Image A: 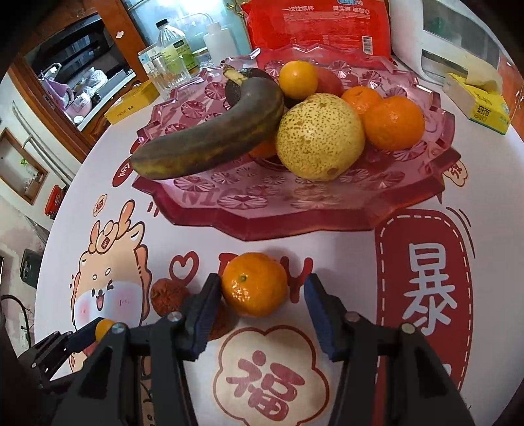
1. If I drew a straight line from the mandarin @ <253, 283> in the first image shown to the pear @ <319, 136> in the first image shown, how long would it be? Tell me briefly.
It comes to 4 inches.
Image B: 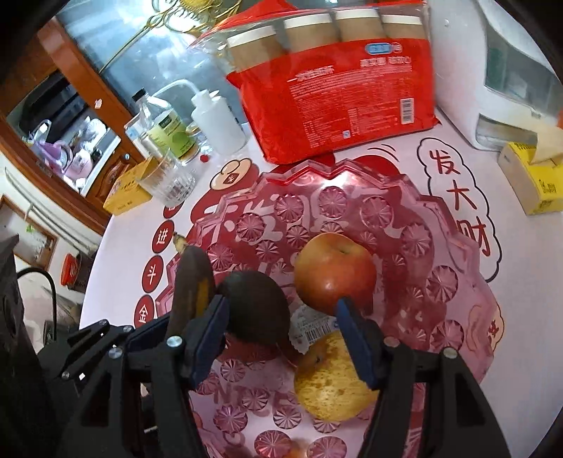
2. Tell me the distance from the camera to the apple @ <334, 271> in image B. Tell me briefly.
Roughly 6 inches from the viewpoint.
